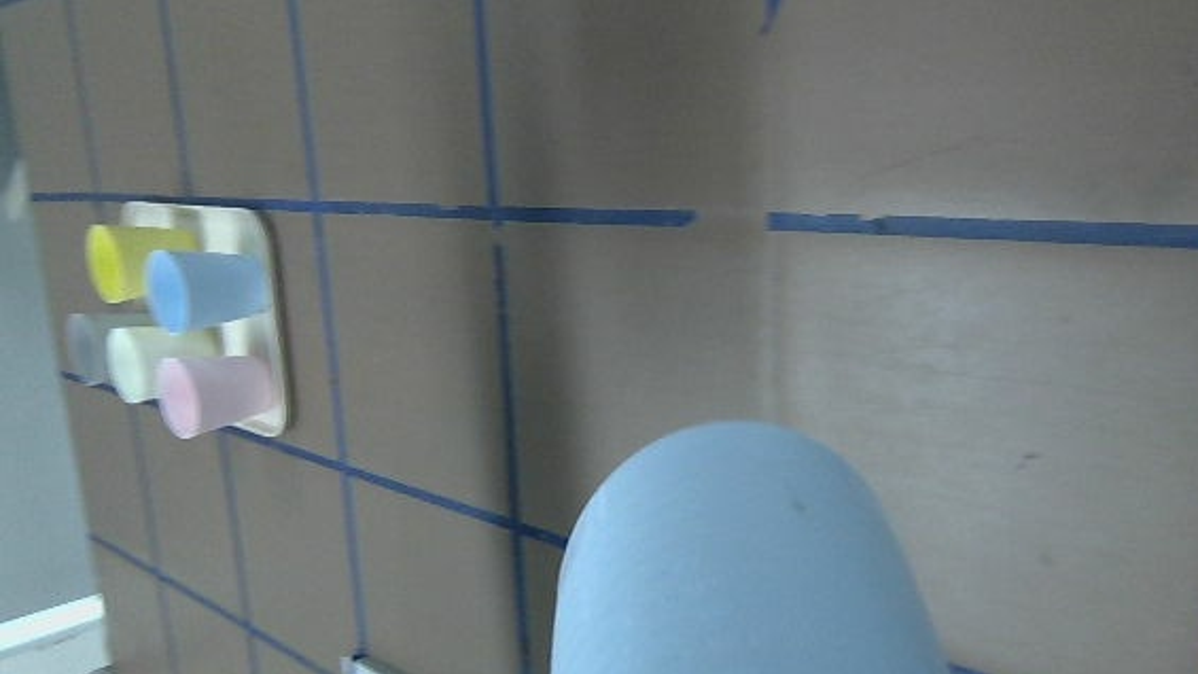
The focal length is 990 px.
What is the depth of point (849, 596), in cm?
14.5
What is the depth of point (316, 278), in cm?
87.2
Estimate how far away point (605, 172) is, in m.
0.625
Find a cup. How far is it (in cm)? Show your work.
Position in the image: (115, 251)
Edge pixels: (139, 295), (142, 227)
Size in the image = √((142 − 139)² + (295 − 227)²) = 68 px
Physical size ≈ 6.7 cm
Distance from the camera = focal length × physical size ÷ size in the image = 990 × 6.7 ÷ 68 = 97.5 cm
